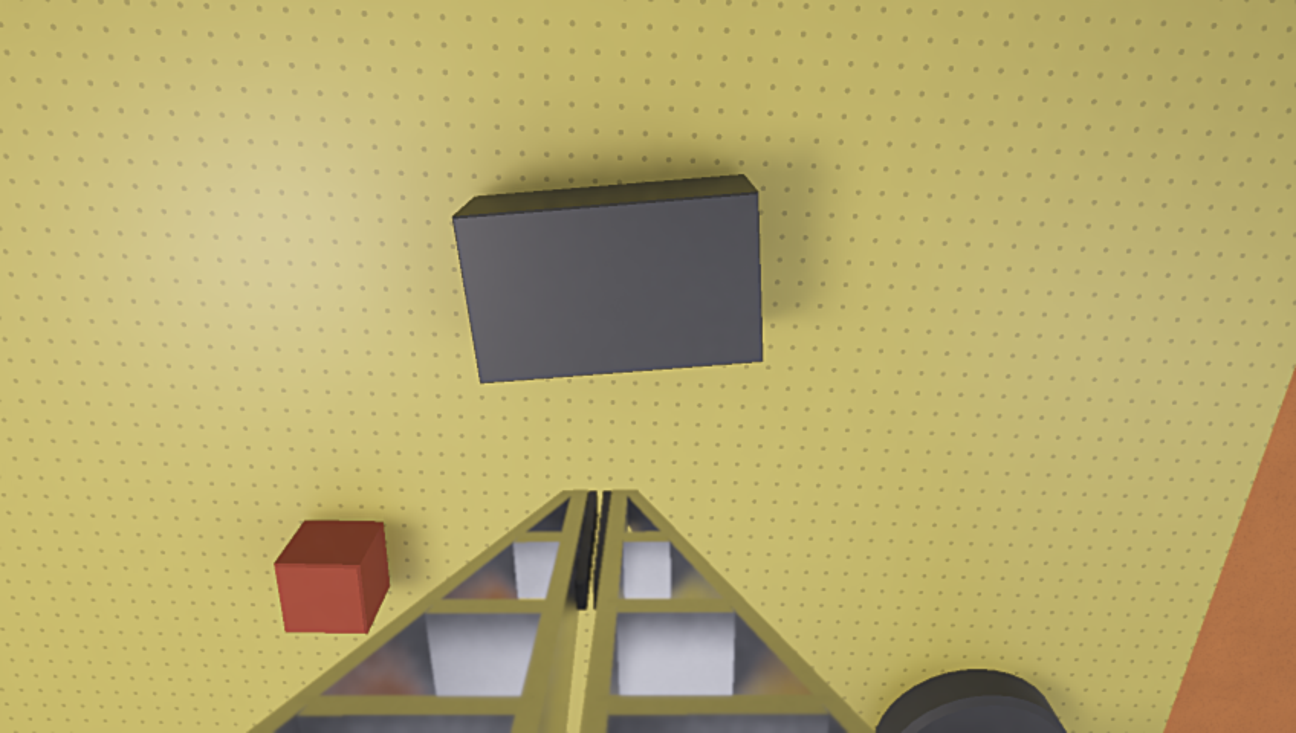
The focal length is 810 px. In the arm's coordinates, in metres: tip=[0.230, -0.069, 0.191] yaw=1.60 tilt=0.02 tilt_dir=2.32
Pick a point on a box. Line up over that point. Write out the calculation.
Box: pixel (613, 278)
Spot straight below the gripper: (620, 278)
Gap right in the picture: about -0.002 m
Gap up in the picture: about 0.000 m
Picture right, in the arm's axes = (cos(yaw), sin(yaw)) = (cos(1.60), sin(1.60)) = (-0.029, 1.000)
Picture up, in the arm's axes = (-sin(yaw), cos(yaw)) = (-1.000, -0.029)
Move = gap right * picture right + gap up * picture up = -0.002 * (-0.029, 1.000) + 0.000 * (-1.000, -0.029) = (0.000, -0.002) m
Goal = tip + move = (0.230, -0.069) + (0.000, -0.002) = (0.230, -0.071) m
Length of the move = sqrt(0.000^2 + (-0.002)^2) = 0.002 m
Lined up already (within 0.02 m)? 0.002 < 0.02, so yes
